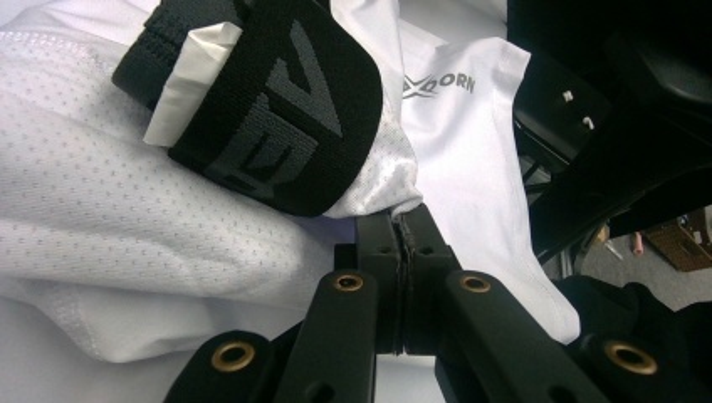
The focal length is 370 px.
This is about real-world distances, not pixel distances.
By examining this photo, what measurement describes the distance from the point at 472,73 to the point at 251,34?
0.178 m

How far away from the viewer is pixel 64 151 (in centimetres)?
7.6

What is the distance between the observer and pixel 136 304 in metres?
0.099

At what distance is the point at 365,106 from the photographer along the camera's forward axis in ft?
0.268

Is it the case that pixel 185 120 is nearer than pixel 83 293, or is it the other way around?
pixel 185 120

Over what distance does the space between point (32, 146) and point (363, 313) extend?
74mm

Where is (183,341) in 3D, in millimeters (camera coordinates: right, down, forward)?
(-49, 40, 103)

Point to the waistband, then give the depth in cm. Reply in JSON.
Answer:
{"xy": [277, 109], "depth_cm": 7.8}

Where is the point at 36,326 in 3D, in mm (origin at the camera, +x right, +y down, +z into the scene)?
(-83, 32, 94)

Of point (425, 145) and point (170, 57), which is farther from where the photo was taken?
point (425, 145)

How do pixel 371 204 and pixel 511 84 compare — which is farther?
pixel 511 84

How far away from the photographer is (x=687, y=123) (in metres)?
0.263

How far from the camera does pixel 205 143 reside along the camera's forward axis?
2.77 inches

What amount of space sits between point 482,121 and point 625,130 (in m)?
0.188

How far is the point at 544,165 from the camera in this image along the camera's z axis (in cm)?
77.8

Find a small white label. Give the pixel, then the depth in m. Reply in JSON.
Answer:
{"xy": [185, 79], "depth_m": 0.063}

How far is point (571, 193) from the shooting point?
0.374 metres

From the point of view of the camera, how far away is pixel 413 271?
3.08 inches

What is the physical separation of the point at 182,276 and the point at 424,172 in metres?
0.117
